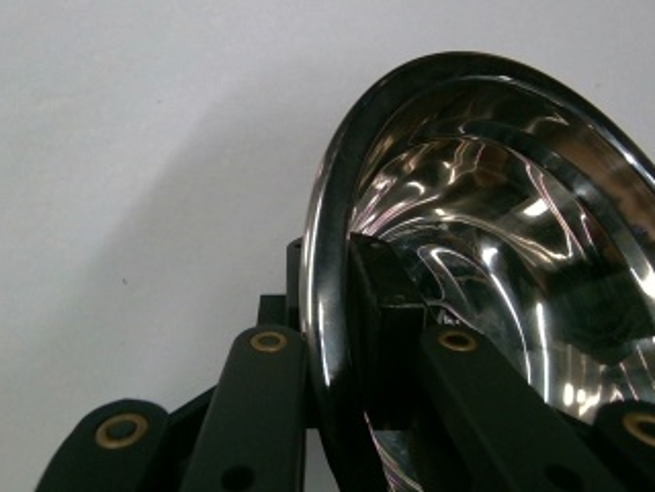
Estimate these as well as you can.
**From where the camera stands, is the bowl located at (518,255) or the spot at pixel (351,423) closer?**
The spot at pixel (351,423)

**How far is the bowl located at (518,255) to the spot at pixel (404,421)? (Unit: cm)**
10.2cm

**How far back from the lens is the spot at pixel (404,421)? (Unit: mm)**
79mm

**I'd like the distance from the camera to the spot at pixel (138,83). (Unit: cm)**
12.7cm

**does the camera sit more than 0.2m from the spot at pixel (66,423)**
No

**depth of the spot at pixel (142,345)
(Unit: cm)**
11.4cm

